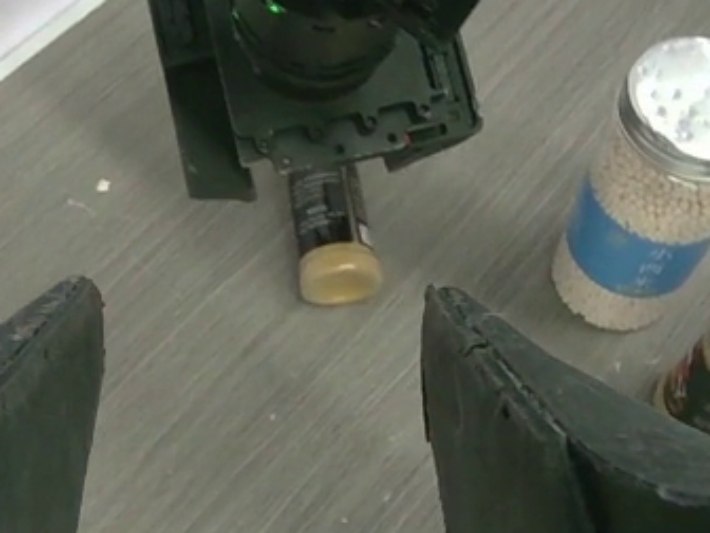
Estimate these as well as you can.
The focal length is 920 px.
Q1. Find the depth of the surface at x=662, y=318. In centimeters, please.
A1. About 46.4 centimeters from the camera.

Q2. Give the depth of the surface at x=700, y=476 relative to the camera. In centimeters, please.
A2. 7.1 centimeters from the camera.

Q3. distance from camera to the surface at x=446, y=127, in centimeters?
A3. About 34.8 centimeters.

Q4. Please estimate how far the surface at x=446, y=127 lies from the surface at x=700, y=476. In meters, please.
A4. It's about 0.286 meters.

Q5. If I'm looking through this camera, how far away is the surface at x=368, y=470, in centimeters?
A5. Its depth is about 42.8 centimeters.

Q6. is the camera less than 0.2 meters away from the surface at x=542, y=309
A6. no

